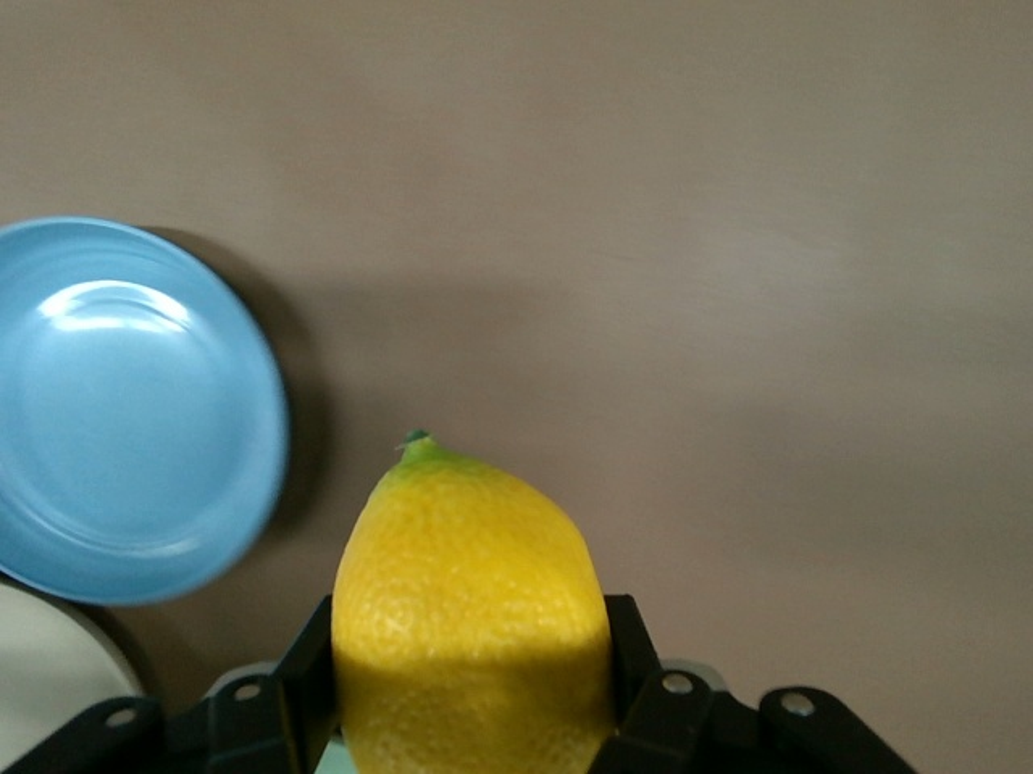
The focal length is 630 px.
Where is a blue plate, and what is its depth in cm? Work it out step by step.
Position in the image: (146, 444)
Opposite edges: (144, 231), (144, 602)
Size in the image = 602 − 231 = 371 px
Physical size ≈ 18.9 cm
Distance from the camera = focal length × physical size ÷ size in the image = 630 × 18.9 ÷ 371 = 32.1 cm
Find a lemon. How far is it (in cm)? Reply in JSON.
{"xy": [472, 629], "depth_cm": 10.7}
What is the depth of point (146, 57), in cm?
30.2
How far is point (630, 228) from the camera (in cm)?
30.7
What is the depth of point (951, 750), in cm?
34.5
